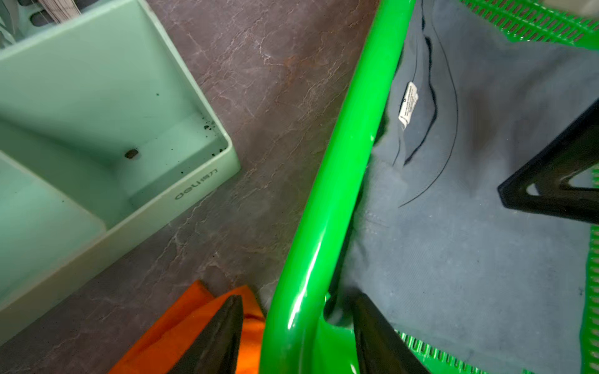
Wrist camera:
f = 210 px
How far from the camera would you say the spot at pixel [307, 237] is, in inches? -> 2.9 in or so.
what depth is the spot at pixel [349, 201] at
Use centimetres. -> Its depth is about 7.9 cm.
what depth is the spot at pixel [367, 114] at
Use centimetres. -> Approximately 8.6 cm.
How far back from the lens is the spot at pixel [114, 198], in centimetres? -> 14.0 cm, roughly.
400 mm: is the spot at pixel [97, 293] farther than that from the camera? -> no
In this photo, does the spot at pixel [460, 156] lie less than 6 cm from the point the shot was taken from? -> no
